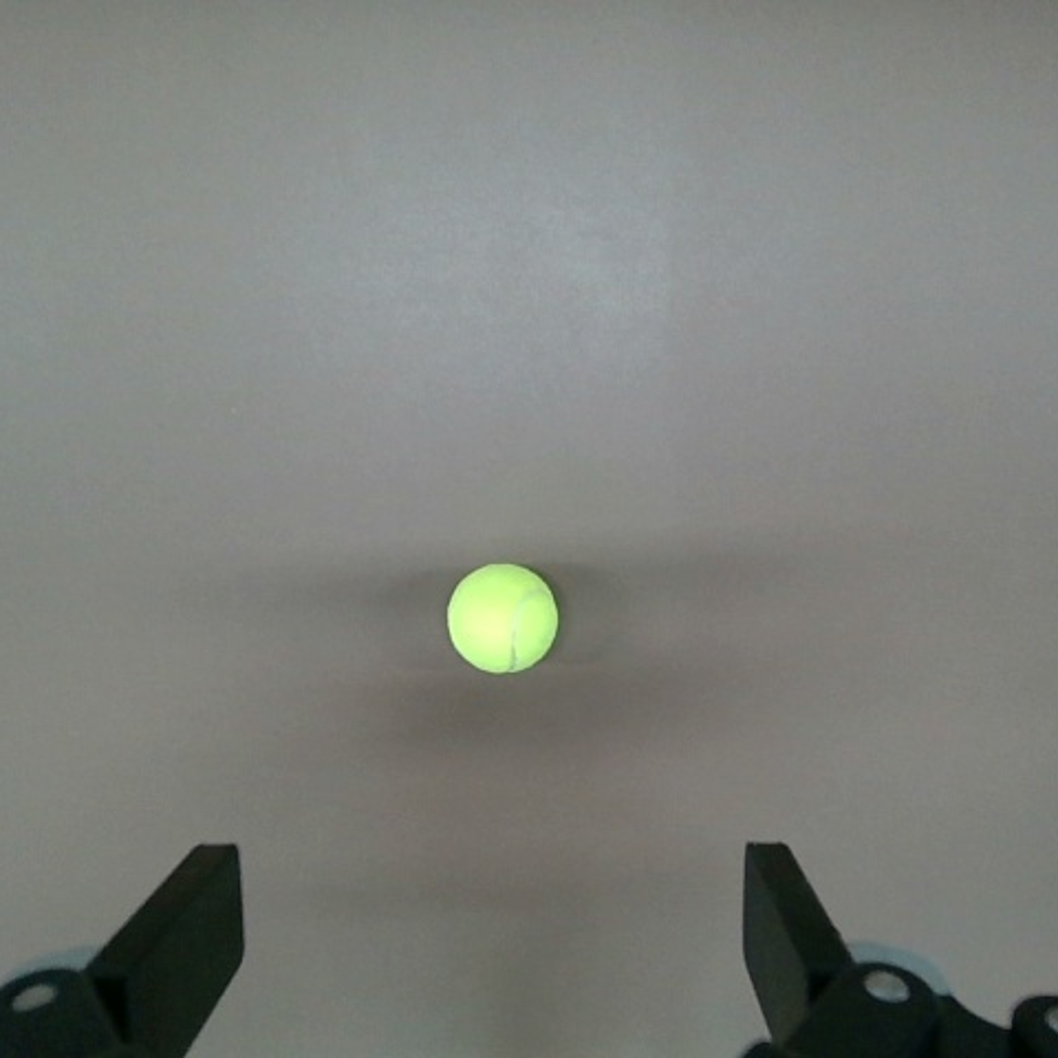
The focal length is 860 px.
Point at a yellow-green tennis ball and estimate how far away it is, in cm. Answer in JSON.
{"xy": [501, 605], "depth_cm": 46.9}
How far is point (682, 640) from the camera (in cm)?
52.7
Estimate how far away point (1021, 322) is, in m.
0.488
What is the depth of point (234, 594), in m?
0.519
